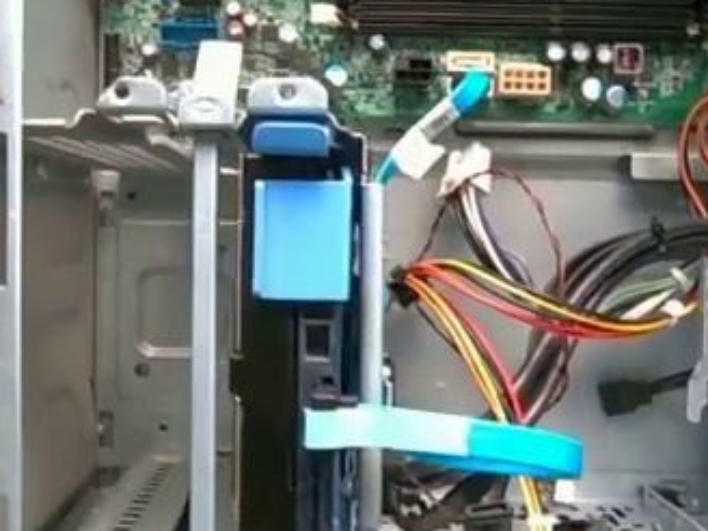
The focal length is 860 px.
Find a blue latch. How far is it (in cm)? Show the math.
Position in the image: (441, 439)
Opposite edges: (306, 422), (582, 458)
Span in pixels = sqrt((582 - 306)^2 + (458 - 422)^2) = 278 px
Real span ≈ 6.3 cm
Depth = focal length * real span / span in pixels = 860 * 6.3 / 278 = 19.5 cm
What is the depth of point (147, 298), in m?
0.342
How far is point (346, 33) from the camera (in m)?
0.322
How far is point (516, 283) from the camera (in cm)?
29.4
